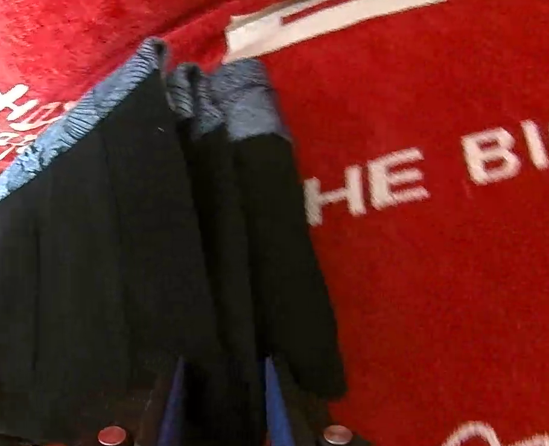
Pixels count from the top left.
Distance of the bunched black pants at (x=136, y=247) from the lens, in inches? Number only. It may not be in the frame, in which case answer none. 6.0
